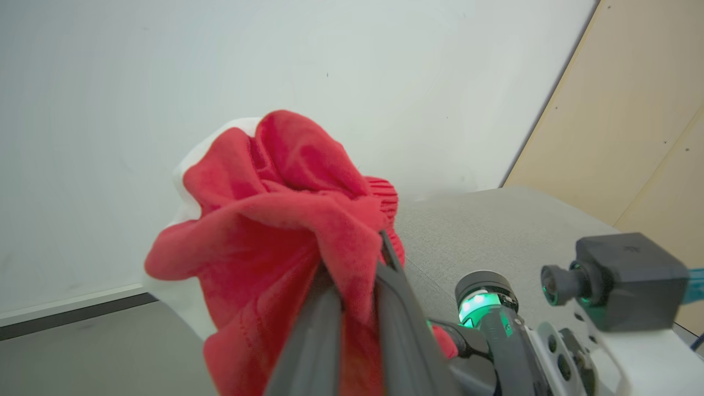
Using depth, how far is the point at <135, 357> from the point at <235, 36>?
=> approx. 70.3 cm
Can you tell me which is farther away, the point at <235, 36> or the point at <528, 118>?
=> the point at <528, 118>
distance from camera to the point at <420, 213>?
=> approx. 69.7 cm
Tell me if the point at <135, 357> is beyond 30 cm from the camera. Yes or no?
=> yes
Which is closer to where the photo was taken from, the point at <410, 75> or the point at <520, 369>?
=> the point at <520, 369>
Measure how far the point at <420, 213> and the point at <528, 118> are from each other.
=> approx. 110.9 cm
